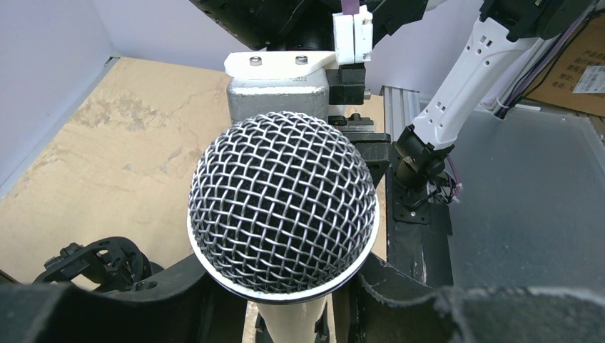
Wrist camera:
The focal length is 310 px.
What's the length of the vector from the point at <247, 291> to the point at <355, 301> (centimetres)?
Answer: Best guess: 4.0 centimetres.
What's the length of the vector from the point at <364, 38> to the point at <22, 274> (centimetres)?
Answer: Best guess: 63.2 centimetres.
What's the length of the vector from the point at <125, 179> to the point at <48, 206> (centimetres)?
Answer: Best guess: 13.2 centimetres.
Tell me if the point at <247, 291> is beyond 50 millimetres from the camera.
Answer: yes
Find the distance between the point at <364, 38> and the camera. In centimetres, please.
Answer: Looks like 12.0 centimetres.
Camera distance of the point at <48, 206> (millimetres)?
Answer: Approximately 550 millimetres.
